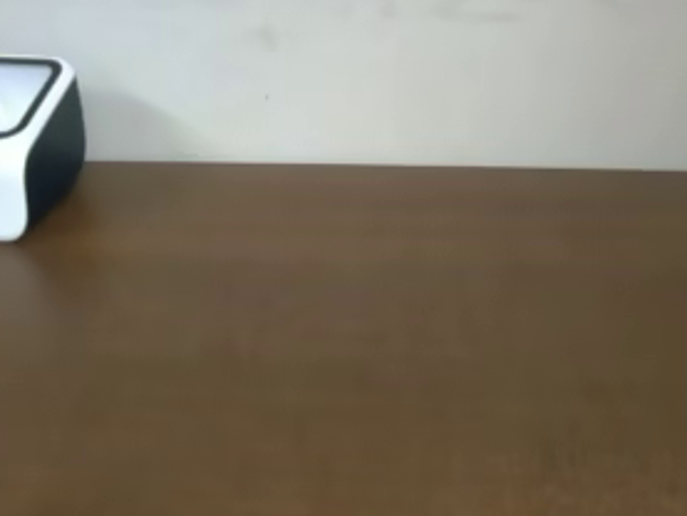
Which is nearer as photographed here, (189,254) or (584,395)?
(584,395)

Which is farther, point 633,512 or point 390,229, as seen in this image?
point 390,229

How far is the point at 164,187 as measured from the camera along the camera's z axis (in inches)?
23.38

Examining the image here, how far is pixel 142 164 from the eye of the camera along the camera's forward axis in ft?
2.070

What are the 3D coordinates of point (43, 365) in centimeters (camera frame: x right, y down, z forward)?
(-15.3, 5.5, 40.5)

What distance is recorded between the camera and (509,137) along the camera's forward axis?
0.617 metres

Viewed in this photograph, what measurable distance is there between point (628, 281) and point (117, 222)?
331 millimetres

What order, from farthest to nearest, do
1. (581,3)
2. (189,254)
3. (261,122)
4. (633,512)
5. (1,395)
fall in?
(261,122) → (581,3) → (189,254) → (1,395) → (633,512)

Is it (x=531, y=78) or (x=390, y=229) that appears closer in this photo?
(x=390, y=229)

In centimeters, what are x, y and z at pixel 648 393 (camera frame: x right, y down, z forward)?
(14.6, 6.5, 39.1)

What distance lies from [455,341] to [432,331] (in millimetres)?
14

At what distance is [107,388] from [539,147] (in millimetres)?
380

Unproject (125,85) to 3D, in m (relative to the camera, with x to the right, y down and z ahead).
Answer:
(-0.167, -0.132, 0.610)

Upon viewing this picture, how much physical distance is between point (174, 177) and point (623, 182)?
33.7 centimetres

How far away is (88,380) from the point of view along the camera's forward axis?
1.297 ft

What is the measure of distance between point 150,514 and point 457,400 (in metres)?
0.150

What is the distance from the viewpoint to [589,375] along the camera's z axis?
40.2cm

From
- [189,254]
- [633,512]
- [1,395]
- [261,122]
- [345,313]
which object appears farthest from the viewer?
[261,122]

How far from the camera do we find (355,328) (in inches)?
17.14

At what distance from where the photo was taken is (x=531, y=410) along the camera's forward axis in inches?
14.91

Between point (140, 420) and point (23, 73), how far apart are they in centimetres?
30.2

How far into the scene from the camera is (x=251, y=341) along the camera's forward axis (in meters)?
0.426

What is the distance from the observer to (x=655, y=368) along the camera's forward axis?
0.407 meters
